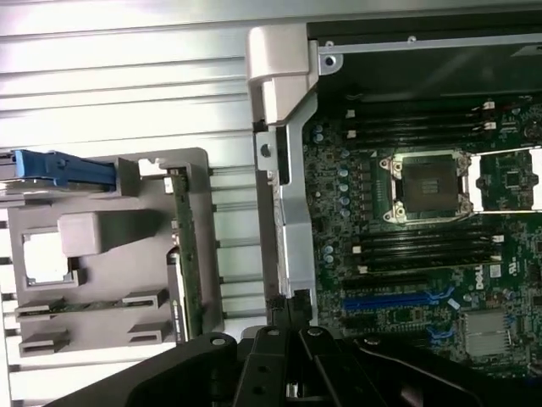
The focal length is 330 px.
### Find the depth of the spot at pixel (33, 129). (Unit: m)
Approximately 0.363 meters.

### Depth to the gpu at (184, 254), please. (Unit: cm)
Approximately 28.9 centimeters.

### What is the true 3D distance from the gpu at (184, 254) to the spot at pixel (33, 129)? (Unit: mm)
About 237 millimeters apart.

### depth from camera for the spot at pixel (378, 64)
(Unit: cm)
The spot at pixel (378, 64) sits about 23.2 centimeters away.

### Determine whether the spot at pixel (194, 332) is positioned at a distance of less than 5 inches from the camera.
No

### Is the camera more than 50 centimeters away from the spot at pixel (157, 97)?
No

